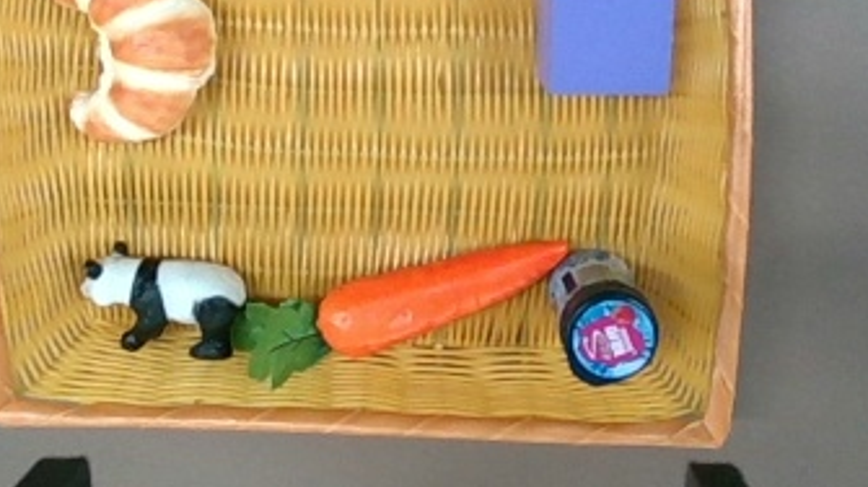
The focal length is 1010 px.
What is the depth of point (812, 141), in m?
0.57
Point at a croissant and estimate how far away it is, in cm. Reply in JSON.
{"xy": [159, 40], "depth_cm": 50.6}
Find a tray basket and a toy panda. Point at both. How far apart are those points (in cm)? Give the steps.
Tray basket: at (376, 130), depth ≈ 56.6 cm
Toy panda: at (203, 294), depth ≈ 54.5 cm
Offset across the image ≈ 12.9 cm
Depth offset = 56.6 - 54.5 = 2.1 cm
Total distance = √(offset across the image² + depth offset²) = √(12.9² + 2.1²) = 13.1 cm
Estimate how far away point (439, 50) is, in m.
0.56
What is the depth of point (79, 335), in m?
0.57
